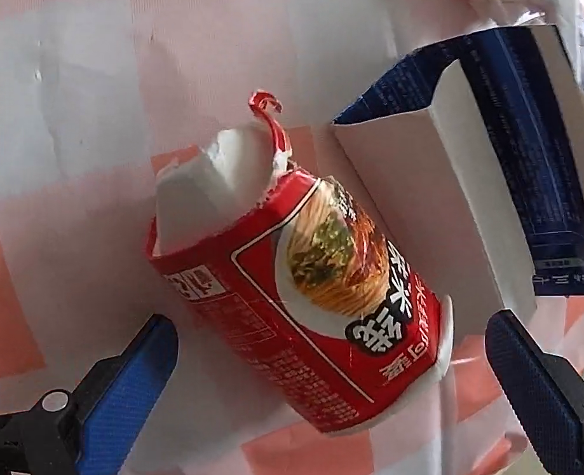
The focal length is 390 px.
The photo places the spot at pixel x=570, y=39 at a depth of 131 millimetres.
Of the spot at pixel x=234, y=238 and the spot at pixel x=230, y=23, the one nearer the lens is the spot at pixel x=234, y=238.
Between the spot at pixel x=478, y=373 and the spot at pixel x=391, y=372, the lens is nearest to the spot at pixel x=391, y=372.
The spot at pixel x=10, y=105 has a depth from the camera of 93 millimetres.
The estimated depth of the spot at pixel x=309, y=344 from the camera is 95 millimetres.
